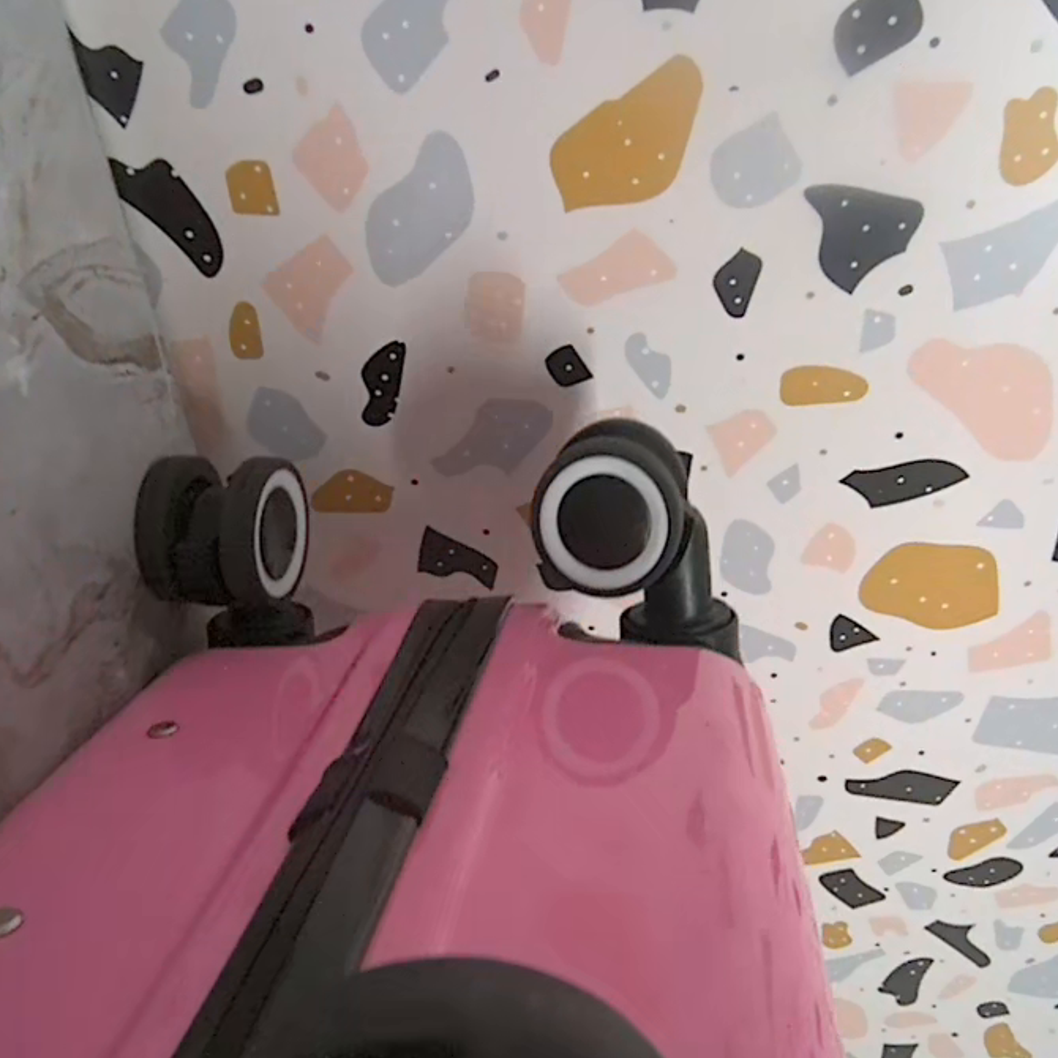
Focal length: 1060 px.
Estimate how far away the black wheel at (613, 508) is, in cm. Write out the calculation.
Physical span ≈ 4.8 cm
Opposite edges: (532, 508), (686, 508)
Apparent span = 686 - 532 = 154 px
Depth = focal length * physical span / apparent span = 1060 * 4.8 / 154 = 33.0 cm
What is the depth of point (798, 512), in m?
0.469
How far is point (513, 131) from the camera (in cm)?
37.4
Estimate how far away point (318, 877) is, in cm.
22.0
